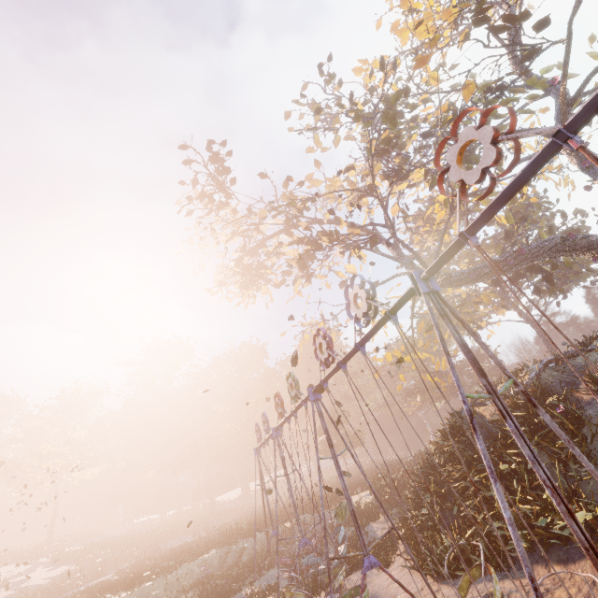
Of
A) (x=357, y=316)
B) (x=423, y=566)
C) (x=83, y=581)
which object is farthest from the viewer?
(x=83, y=581)

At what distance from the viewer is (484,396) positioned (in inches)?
156

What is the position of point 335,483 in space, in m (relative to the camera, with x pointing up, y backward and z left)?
(-24.86, -40.28, -4.97)

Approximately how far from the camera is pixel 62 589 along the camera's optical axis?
3048 cm

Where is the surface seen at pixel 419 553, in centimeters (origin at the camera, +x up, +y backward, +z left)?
(-906, -1064, -427)

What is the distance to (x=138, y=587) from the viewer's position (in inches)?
733

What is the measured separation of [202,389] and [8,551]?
3852 cm

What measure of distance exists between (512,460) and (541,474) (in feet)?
28.6

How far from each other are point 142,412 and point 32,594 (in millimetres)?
33813

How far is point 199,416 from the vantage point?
206 feet

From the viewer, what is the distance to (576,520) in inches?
131

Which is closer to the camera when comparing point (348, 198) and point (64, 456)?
point (348, 198)

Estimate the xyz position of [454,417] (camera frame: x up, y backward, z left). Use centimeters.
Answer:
(-369, -934, -486)

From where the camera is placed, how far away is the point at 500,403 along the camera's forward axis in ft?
13.1

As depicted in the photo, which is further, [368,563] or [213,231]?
[213,231]

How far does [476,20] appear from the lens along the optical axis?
11.6 metres

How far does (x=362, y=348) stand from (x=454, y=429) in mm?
8779

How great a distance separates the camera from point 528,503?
30.0 feet

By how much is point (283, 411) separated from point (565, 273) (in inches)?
1411

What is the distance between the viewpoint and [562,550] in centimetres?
791

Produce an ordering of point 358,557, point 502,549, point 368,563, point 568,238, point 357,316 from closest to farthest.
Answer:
point 357,316 → point 368,563 → point 502,549 → point 358,557 → point 568,238

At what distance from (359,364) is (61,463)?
55652mm

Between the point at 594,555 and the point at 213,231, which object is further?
the point at 213,231
